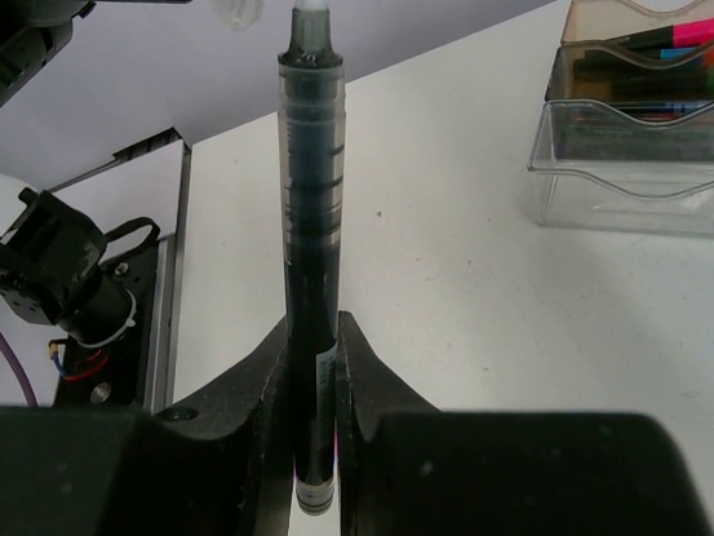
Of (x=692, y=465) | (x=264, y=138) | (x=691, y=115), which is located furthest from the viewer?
(x=264, y=138)

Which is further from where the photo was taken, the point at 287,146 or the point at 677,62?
the point at 677,62

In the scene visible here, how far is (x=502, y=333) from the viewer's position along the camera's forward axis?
362 mm

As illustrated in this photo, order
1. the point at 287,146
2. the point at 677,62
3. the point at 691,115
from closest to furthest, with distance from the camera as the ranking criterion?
the point at 287,146, the point at 691,115, the point at 677,62

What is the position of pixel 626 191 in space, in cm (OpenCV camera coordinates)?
(18.9, -5.3, 35.8)

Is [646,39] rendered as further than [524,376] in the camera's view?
Yes

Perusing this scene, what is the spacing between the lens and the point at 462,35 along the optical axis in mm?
668

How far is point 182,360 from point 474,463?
439 mm

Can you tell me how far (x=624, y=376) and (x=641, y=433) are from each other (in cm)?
32.5

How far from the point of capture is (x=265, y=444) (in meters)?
0.074

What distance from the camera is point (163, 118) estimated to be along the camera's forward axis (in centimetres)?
68.0

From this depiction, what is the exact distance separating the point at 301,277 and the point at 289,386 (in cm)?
2.9

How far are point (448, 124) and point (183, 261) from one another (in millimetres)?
310

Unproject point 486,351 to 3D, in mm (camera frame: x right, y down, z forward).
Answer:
(90, 59, 357)

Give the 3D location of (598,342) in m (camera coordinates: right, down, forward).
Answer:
(0.159, 0.049, 0.337)

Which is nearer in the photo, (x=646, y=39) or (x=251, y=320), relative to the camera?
(x=251, y=320)

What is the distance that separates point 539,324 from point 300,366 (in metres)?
0.290

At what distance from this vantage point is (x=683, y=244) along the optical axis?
1.193ft

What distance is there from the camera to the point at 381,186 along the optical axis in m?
0.500

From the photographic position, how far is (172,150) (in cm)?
66.8

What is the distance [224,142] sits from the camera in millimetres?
647

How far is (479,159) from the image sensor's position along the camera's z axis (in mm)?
482

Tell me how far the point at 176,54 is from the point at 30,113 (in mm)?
209
